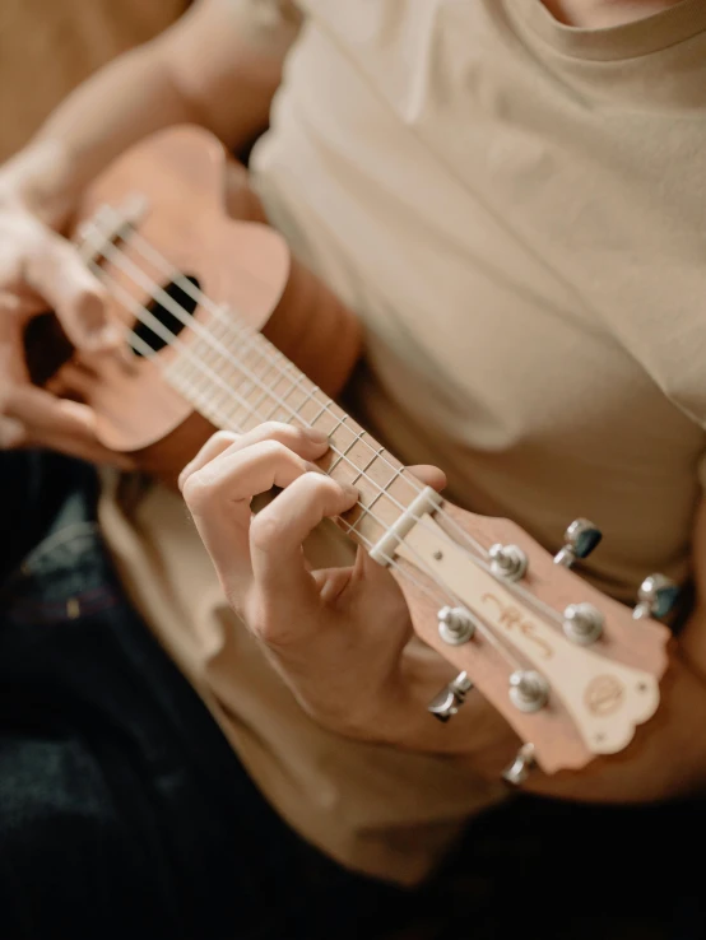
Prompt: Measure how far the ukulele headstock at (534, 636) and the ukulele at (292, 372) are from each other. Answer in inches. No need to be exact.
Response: ~8 inches

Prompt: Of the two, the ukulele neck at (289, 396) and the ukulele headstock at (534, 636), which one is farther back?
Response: the ukulele neck

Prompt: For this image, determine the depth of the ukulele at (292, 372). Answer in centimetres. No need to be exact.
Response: ~64 centimetres

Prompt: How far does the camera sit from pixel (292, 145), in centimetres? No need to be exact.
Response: ~81 centimetres

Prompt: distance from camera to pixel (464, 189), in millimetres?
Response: ~702 millimetres

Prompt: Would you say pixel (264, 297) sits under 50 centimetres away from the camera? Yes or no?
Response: no

